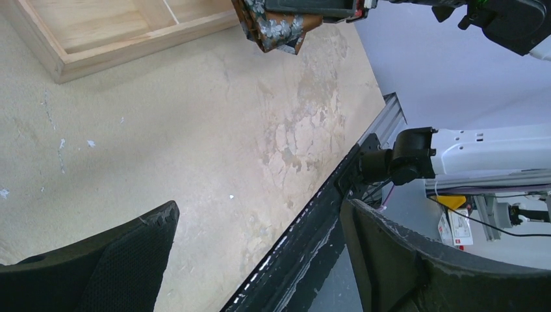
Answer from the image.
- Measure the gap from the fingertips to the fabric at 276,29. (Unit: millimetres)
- About 180 millimetres
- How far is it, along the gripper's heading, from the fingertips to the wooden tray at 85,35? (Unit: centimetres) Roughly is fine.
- About 18 centimetres
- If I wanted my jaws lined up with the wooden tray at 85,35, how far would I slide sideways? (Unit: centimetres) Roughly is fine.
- Left: 18 centimetres
